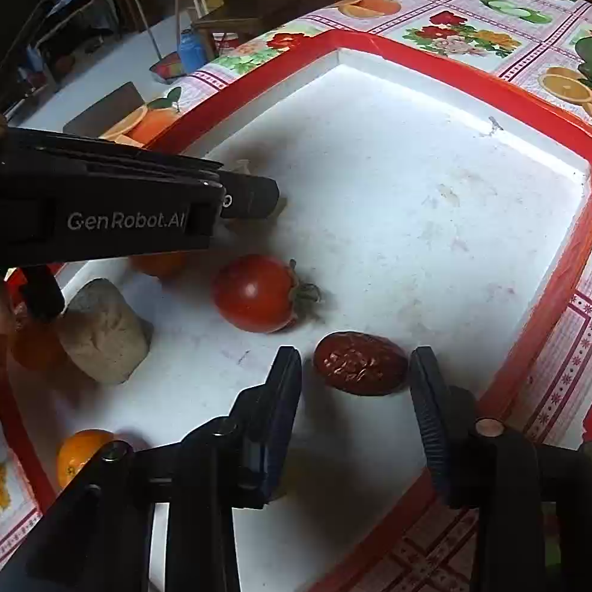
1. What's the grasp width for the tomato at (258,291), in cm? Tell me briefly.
About 3.2 centimeters across.
